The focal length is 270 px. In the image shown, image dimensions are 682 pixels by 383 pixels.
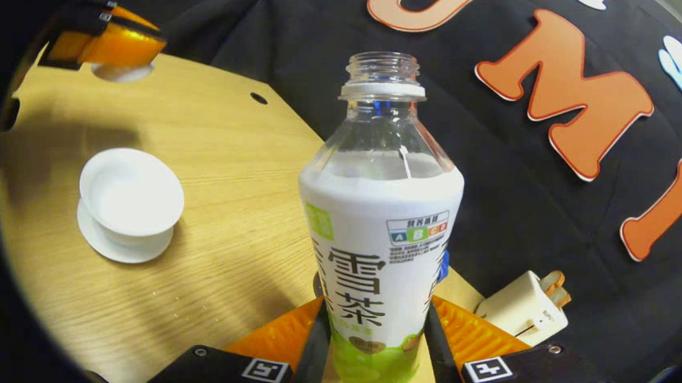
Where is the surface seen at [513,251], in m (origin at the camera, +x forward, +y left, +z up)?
(0.448, -0.359, -0.149)

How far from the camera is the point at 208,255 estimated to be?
23.3 centimetres

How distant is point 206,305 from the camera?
189 millimetres

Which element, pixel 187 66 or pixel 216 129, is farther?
pixel 187 66

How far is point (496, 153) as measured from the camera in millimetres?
437

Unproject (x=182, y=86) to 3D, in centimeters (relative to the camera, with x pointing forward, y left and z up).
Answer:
(43.6, 34.7, 24.4)

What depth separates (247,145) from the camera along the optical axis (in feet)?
1.441

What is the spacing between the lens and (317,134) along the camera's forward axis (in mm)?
657

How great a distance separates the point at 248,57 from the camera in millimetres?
675

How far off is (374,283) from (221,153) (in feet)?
1.204

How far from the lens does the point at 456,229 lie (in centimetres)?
51.0

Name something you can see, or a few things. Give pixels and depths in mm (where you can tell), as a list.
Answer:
- uncapped water bottle (380, 228)
- wooden table (219, 211): 290 mm
- open white teacup (132, 188)

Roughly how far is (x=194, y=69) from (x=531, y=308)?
0.913 meters

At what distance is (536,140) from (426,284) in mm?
476

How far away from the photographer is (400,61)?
0.250 ft

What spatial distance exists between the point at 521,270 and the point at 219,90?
2.728ft

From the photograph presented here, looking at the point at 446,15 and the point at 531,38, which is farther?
the point at 446,15

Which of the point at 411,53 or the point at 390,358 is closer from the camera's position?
the point at 390,358
